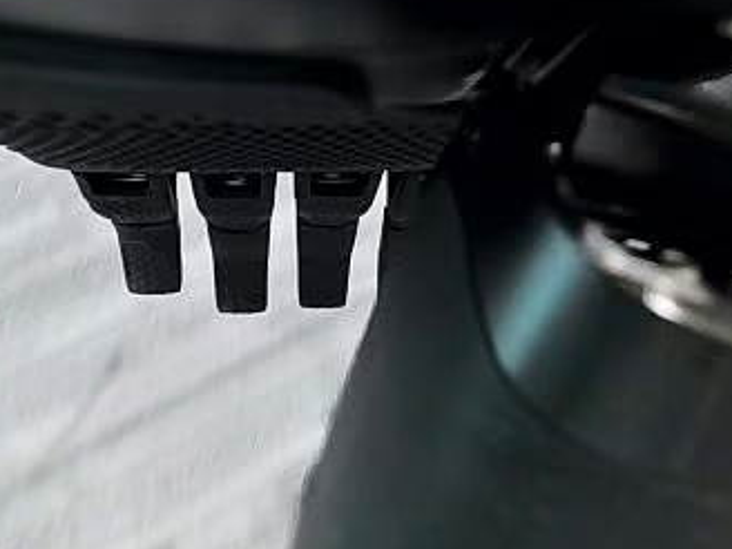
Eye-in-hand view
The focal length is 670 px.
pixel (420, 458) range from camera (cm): 6.5
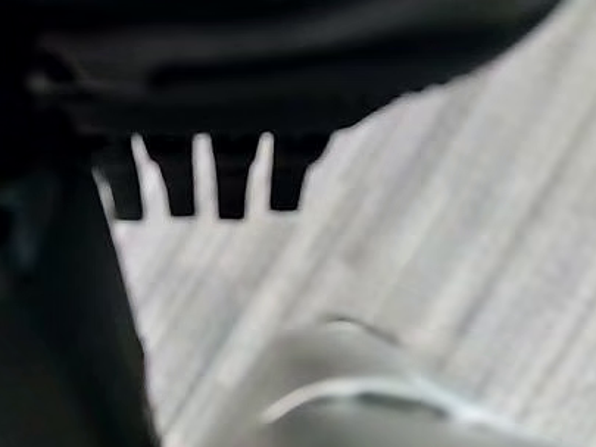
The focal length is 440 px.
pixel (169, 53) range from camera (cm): 4.7
